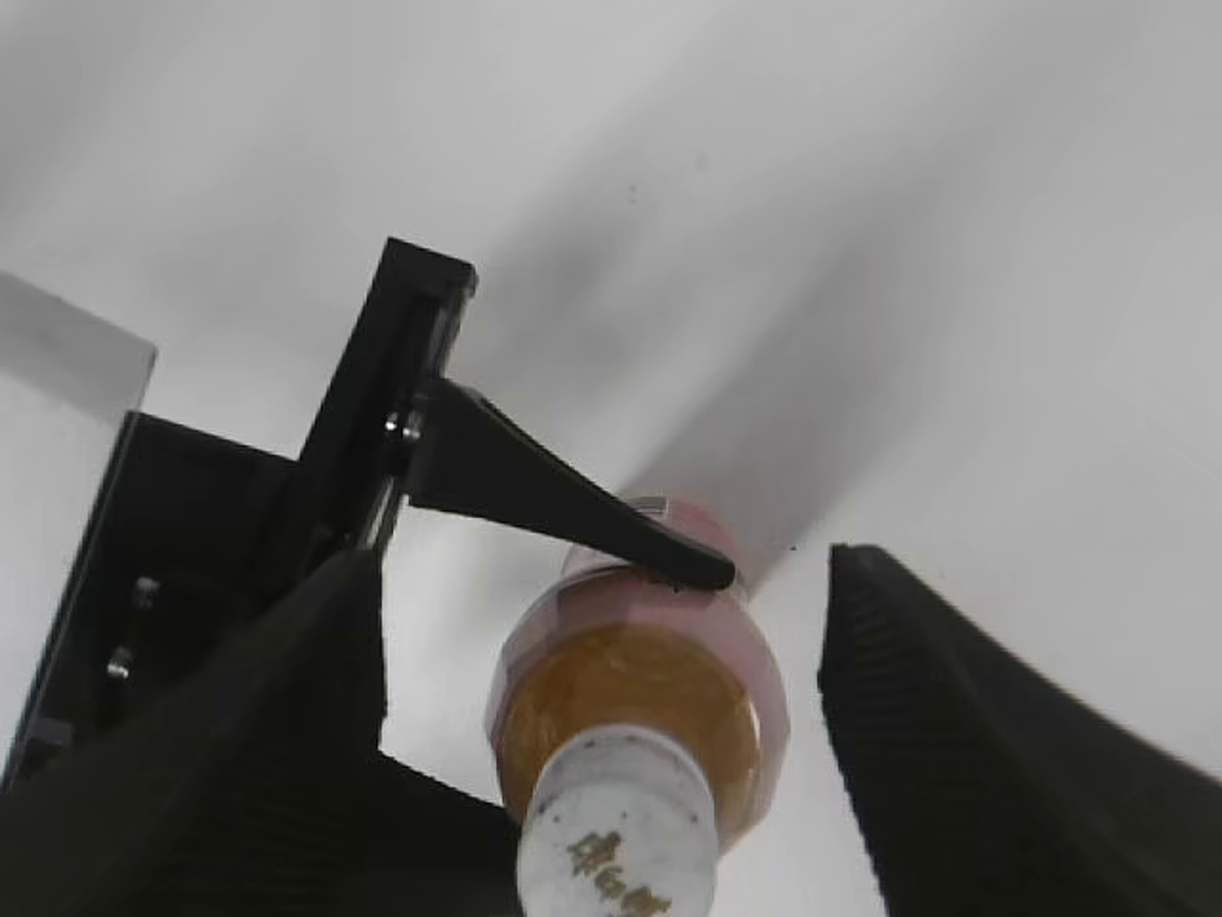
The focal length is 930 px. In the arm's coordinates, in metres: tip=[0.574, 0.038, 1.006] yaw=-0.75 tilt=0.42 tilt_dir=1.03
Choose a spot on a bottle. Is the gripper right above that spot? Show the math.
Bottle: at (640, 690)
Where the gripper would land: (634, 536)
Offset right in the image ~ 0.002 m
Offset up in the image ~ -0.027 m
Image right, in the arm's axes = (cos(yaw), sin(yaw)) = (cos(-0.75), sin(-0.75)) = (0.732, -0.682)
Image up, in the arm's axes = (-sin(yaw), cos(yaw)) = (0.682, 0.732)
Move = offset right * image right + offset up * image up = 0.002 * (0.732, -0.682) + (-0.027) * (0.682, 0.732) = (-0.017, -0.021) m
Target = tip + move = (0.574, 0.038) + (-0.017, -0.021) = (0.557, 0.017) m
Distance to move = sqrt((-0.017)**2 + (-0.021)**2) = 0.027 m
Lined up (within 0.02 m)? 0.027 >= 0.02, so no
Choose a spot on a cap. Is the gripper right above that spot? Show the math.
Cap: at (621, 841)
Where the gripper would land: (634, 536)
Offset right in the image ~ 0.000 m
Offset up in the image ~ -0.042 m
Image right, in the arm's axes = (cos(yaw), sin(yaw)) = (cos(-0.75), sin(-0.75)) = (0.732, -0.682)
Image up, in the arm's axes = (-sin(yaw), cos(yaw)) = (0.682, 0.732)
Move = offset right * image right + offset up * image up = 0.000 * (0.732, -0.682) + (-0.042) * (0.682, 0.732) = (-0.029, -0.031) m
Target = tip + move = (0.574, 0.038) + (-0.029, -0.031) = (0.545, 0.007) m
Distance to move = sqrt((-0.029)**2 + (-0.031)**2) = 0.042 m
Lined up (within 0.02 m)? 0.042 >= 0.02, so no
